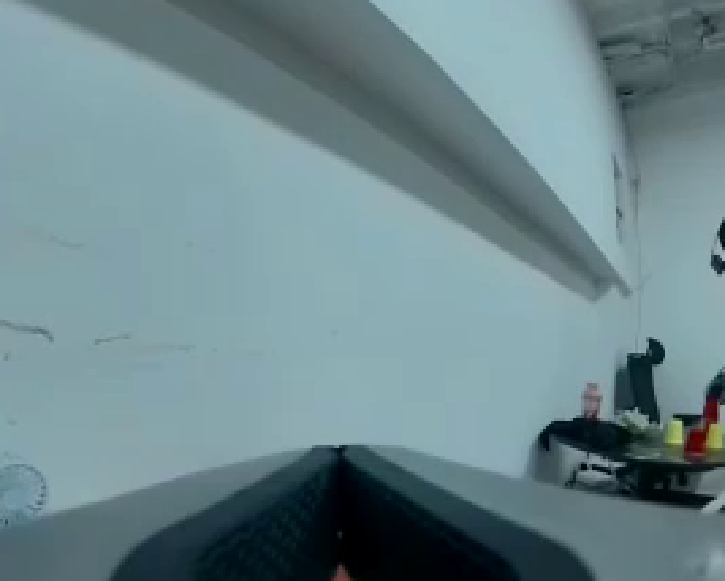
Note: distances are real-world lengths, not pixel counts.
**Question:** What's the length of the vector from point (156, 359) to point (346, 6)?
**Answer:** I'd say 53.4 cm.

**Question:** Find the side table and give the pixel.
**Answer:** (653, 457)

